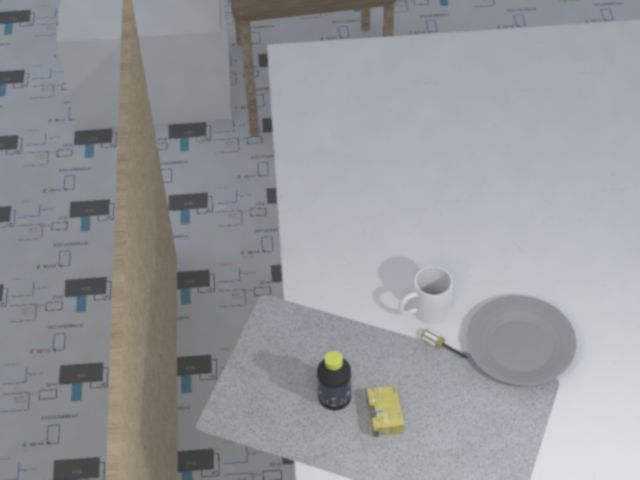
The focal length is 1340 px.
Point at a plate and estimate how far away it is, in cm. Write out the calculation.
Position in the image: (521, 340)
Edge pixels: (467, 335), (576, 345)
Apparent span = √((576 - 467)² + (345 - 335)²) = 109 px
Actual span ≈ 19.5 cm
Depth = focal length × actual span / apparent span = 1340 × 19.5 / 109 = 239.7 cm
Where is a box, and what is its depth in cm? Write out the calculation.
Position in the image: (385, 411)
Edge pixels: (381, 387), (389, 434)
Apparent span = √((389 - 381)² + (434 - 387)²) = 48 px
Actual span ≈ 8.6 cm
Depth = focal length × actual span / apparent span = 1340 × 8.6 / 48 = 240.1 cm
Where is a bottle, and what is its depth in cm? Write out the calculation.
Position in the image: (334, 382)
Edge pixels: (317, 381), (350, 380)
Apparent span = √((350 - 317)² + (381 - 380)²) = 33 px
Actual span ≈ 5.7 cm
Depth = focal length × actual span / apparent span = 1340 × 5.7 / 33 = 231.5 cm
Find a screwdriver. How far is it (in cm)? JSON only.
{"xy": [438, 341], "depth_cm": 242.8}
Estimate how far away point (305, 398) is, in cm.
238.3
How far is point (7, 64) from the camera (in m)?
4.018
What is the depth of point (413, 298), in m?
2.517
